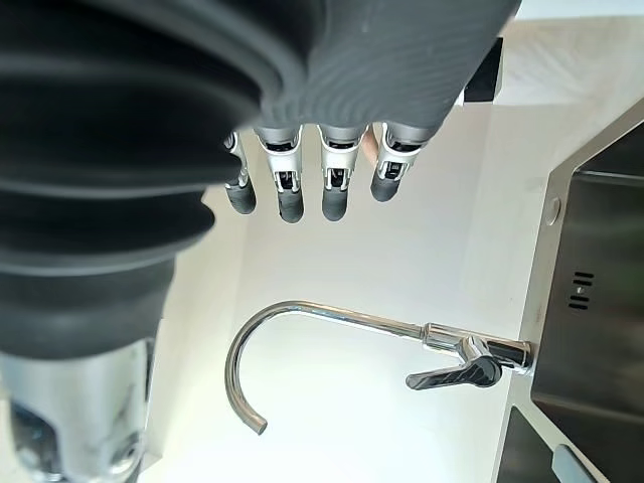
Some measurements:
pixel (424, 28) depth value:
63mm
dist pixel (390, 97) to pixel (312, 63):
25mm
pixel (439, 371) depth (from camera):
408mm
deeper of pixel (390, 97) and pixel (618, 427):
pixel (618, 427)
